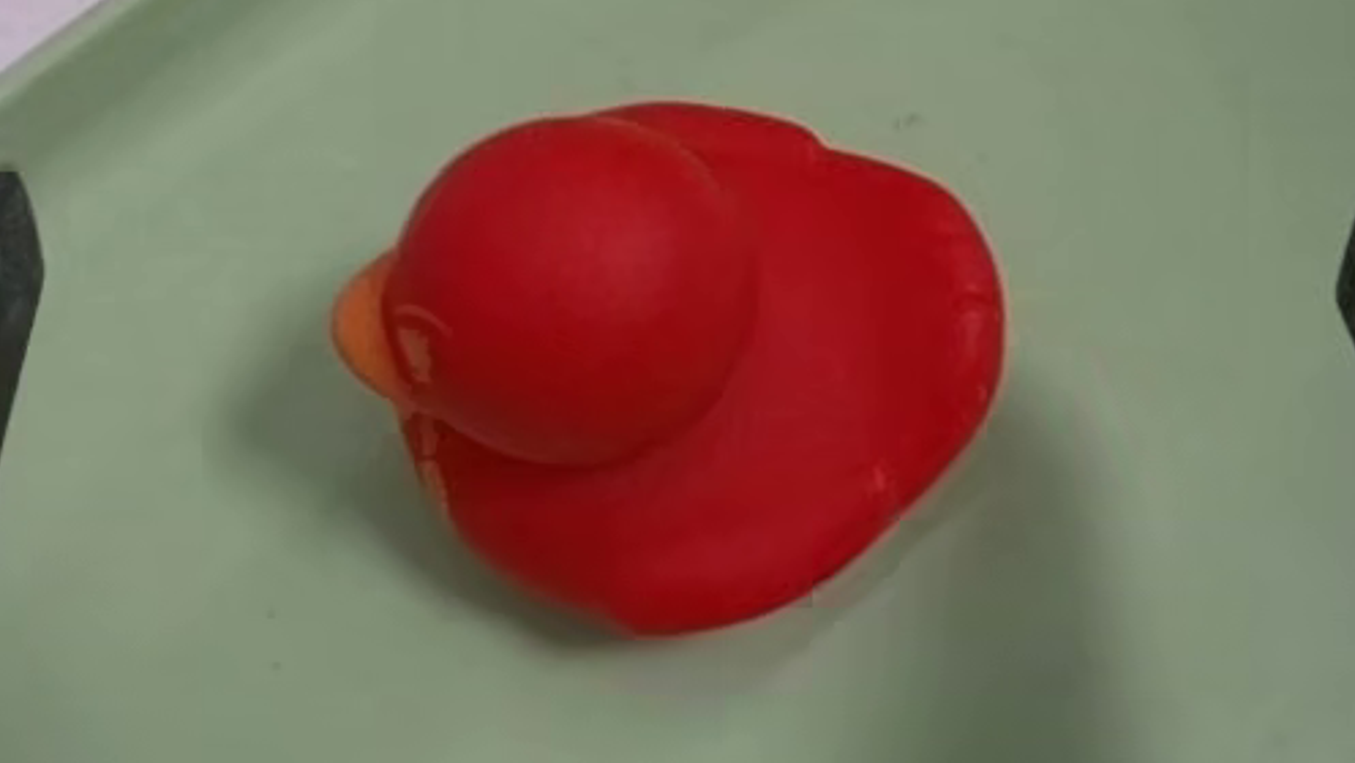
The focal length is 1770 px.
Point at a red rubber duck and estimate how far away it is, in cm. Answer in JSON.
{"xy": [666, 331], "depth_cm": 12.8}
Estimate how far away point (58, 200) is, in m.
0.175
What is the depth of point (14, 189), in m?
0.119
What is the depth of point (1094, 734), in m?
0.151
